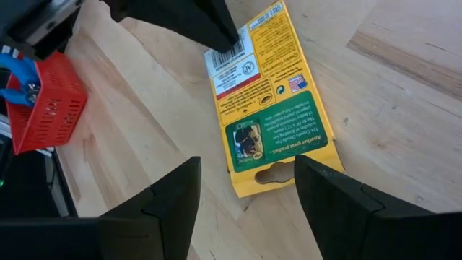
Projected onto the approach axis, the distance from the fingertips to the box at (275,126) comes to 3.8 cm.
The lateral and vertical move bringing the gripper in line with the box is 1.7 cm to the right and 0.7 cm up.
